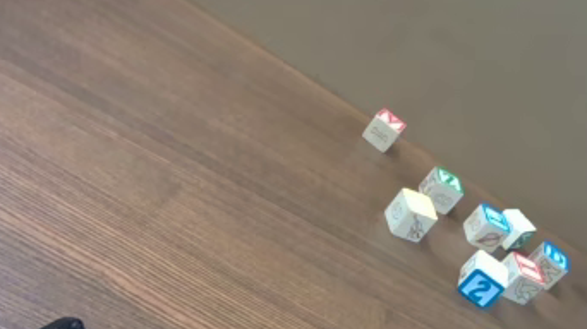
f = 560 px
Point [234, 180] appears at a camera distance of 0.414 m.
The depth of point [194, 257] is 0.339 m.
Point [383, 86] and point [550, 160] are 0.208 m apart.
The distance between the camera and point [550, 160] comes out to 0.601 m.
The camera depth at point [127, 113] is 0.414 m.
From the viewpoint of this photo, point [383, 86] is 0.611 m away.
From where the picture was taken, point [242, 206] is about 0.397 m away.
